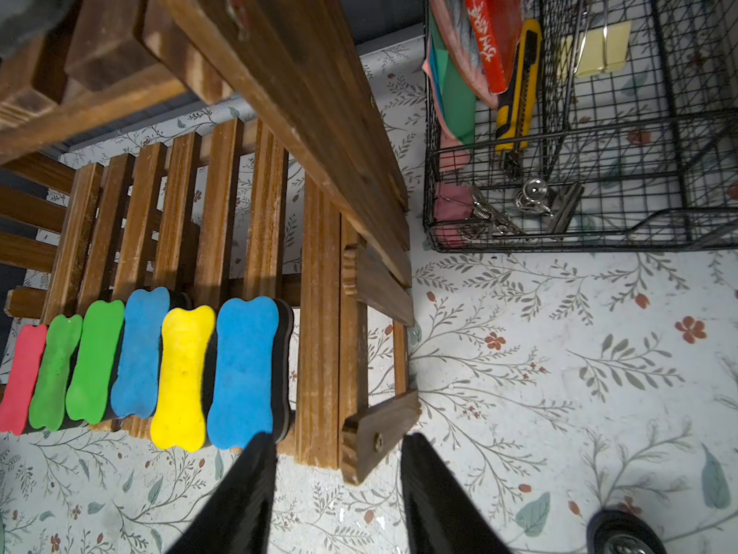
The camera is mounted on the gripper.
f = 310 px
What is the distance that the fingertips are from the yellow eraser at (187,329)?
12.6 cm
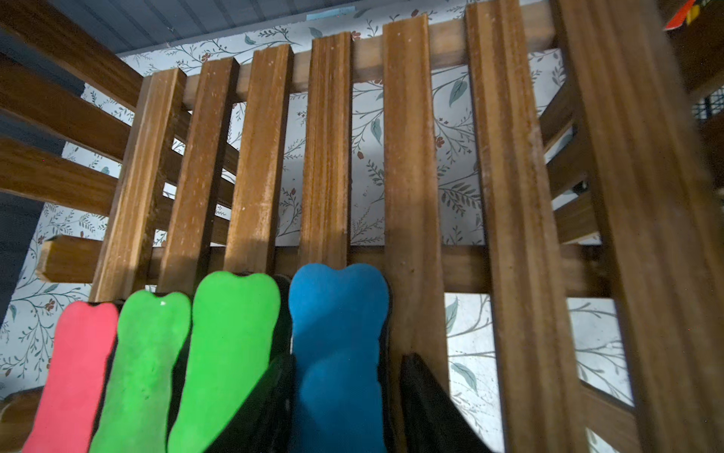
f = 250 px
What is the distance that the fingertips are from the red eraser at (61,433)?
12.5 cm
